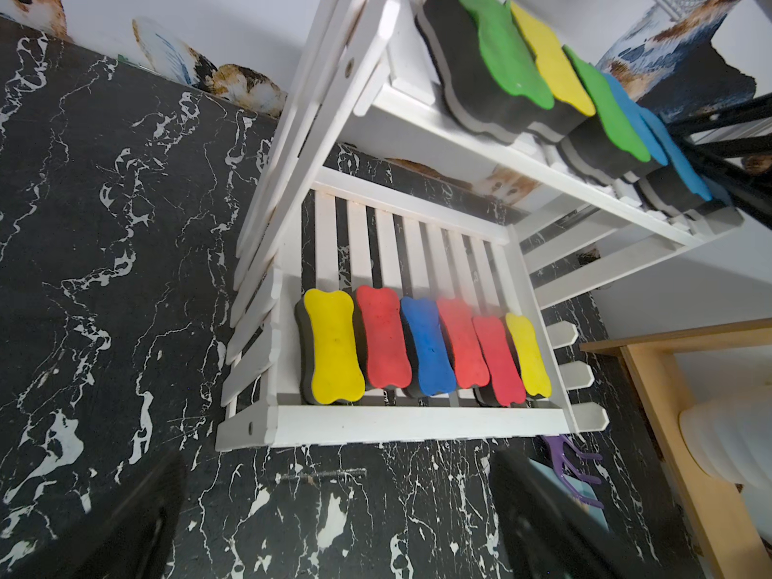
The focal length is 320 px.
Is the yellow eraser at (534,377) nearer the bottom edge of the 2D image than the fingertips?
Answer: No.
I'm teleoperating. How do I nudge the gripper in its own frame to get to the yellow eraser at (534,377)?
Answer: Right 0.172 meters, then down 0.110 meters, then forward 0.157 meters.
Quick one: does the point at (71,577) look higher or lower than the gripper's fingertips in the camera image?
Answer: Lower.
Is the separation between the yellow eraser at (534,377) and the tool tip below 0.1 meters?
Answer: No.
